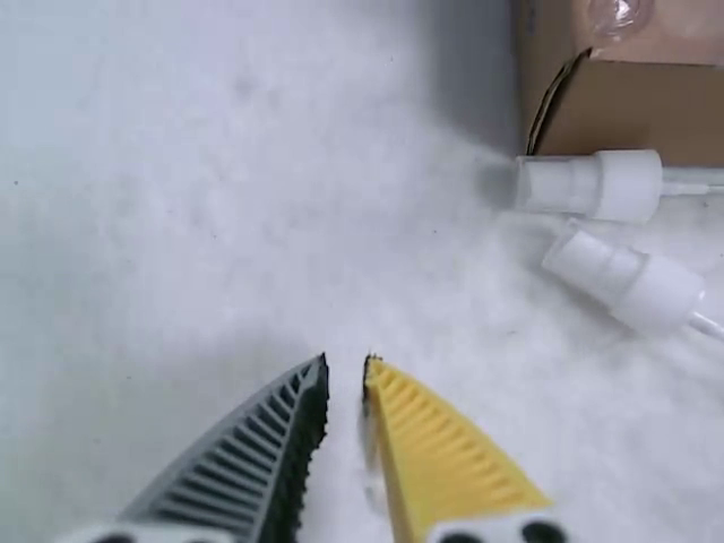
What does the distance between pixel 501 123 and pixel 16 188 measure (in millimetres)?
176

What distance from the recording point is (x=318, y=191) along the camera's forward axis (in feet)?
0.595

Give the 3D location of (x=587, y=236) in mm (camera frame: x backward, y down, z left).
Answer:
(-165, -11, -72)

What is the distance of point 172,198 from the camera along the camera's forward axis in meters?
0.184

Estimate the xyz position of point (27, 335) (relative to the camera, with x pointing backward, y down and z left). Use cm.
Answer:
(-16.6, 2.0, 10.9)

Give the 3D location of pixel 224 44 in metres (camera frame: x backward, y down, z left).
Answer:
(-0.200, -0.089, 0.054)

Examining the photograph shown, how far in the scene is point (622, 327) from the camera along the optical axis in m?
0.160

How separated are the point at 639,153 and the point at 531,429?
3.79 inches

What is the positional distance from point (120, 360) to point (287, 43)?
0.131 metres

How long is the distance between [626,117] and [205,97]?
5.69 inches

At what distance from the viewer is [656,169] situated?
6.51 inches

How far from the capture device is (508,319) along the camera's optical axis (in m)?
0.163

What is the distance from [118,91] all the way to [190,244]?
7.1 cm

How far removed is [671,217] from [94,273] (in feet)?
0.641

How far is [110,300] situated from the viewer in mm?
169

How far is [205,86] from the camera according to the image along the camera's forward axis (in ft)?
0.635

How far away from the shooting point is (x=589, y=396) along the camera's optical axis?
0.508 ft

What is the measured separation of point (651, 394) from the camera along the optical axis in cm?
15.4
